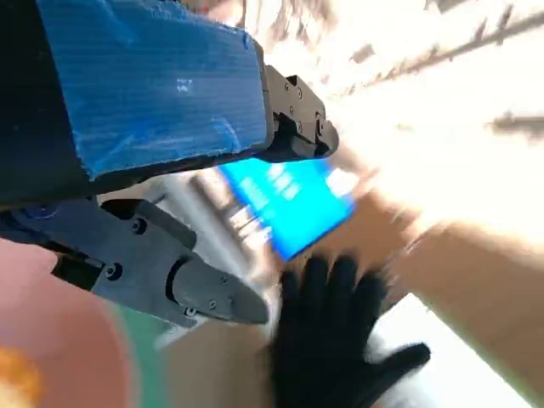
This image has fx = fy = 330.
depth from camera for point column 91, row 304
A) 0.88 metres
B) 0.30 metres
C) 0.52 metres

B

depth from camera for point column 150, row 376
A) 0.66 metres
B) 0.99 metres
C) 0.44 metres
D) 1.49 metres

C

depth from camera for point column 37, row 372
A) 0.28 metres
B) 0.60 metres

A

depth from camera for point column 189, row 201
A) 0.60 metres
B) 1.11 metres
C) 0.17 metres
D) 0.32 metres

B

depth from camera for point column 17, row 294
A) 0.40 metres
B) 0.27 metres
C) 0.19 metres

B

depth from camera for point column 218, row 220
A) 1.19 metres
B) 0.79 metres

A

